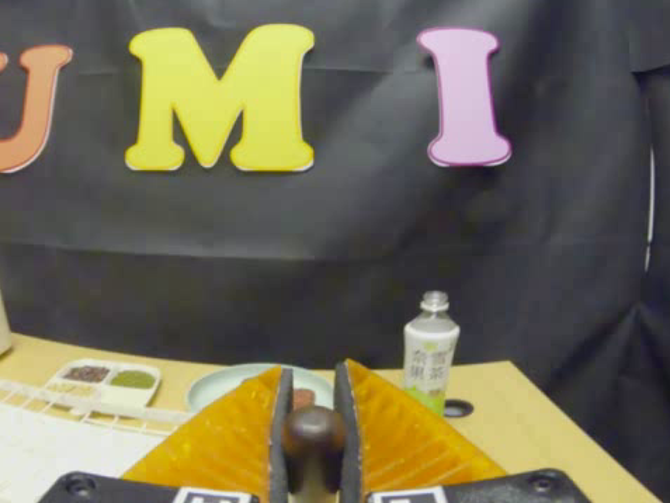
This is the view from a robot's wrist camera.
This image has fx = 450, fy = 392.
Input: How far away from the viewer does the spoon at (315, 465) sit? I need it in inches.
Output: Around 3.9in.
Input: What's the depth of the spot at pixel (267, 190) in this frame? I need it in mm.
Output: 760mm from the camera.
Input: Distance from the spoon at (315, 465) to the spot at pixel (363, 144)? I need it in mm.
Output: roughly 715mm
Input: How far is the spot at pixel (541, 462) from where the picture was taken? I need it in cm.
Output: Roughly 40.0cm.
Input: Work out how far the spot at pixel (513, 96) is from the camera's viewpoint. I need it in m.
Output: Depth: 0.755m.
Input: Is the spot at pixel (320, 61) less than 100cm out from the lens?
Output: Yes.
